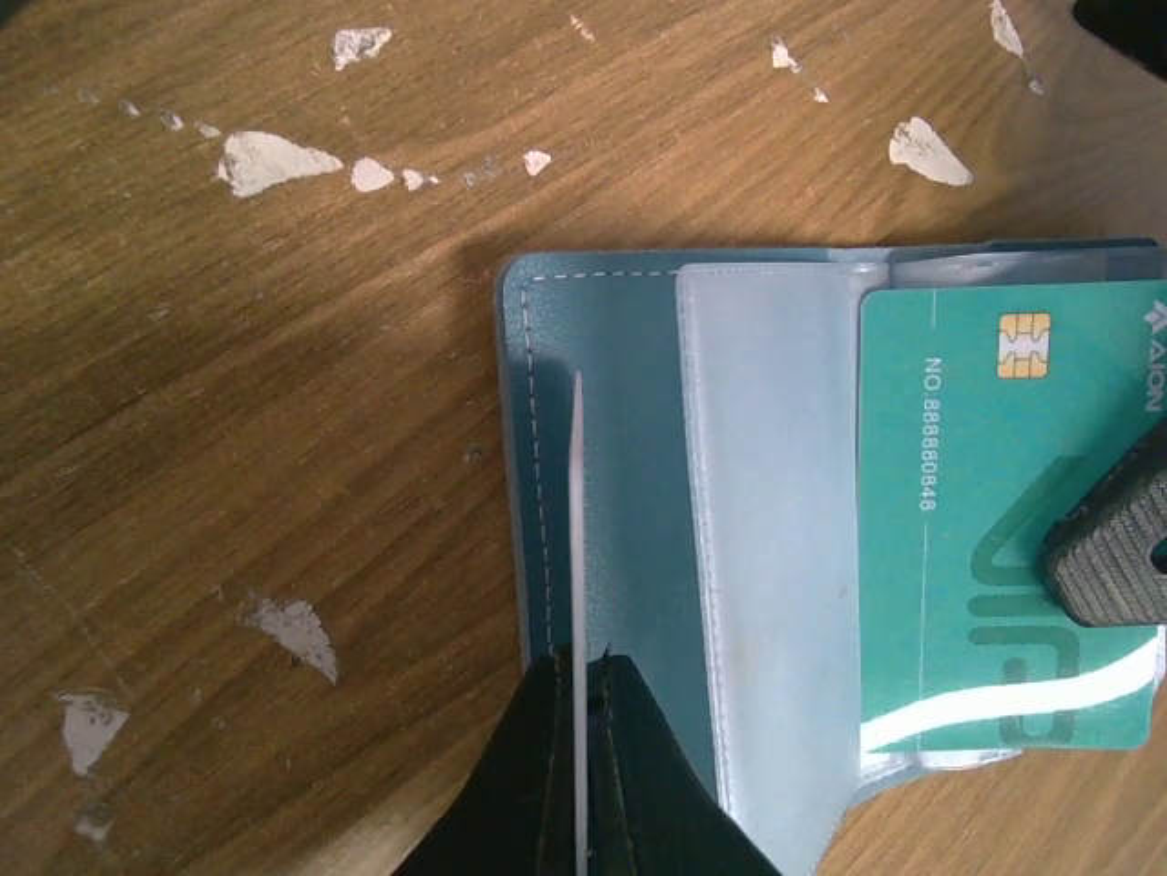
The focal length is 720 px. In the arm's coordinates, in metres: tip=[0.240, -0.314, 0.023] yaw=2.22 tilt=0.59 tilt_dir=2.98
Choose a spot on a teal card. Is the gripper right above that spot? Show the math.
Teal card: pixel (1003, 393)
Going straight down, the gripper lands at: (545, 668)
Error right in the picture: about 0.079 m
Error up in the picture: about 0.041 m
Picture right, in the arm's axes = (cos(yaw), sin(yaw)) = (cos(2.22), sin(2.22)) = (-0.605, 0.797)
Picture up, in the arm's axes = (-sin(yaw), cos(yaw)) = (-0.797, -0.605)
Move = error right * picture right + error up * picture up = 0.079 * (-0.605, 0.797) + 0.041 * (-0.797, -0.605) = (-0.080, 0.038) m
New position = tip + move = (0.240, -0.314) + (-0.080, 0.038) = (0.160, -0.276) m
Length of the move = sqrt((-0.080)^2 + 0.038^2) = 0.089 m
Lined up (within 0.02 m)? 0.089 >= 0.02, so no
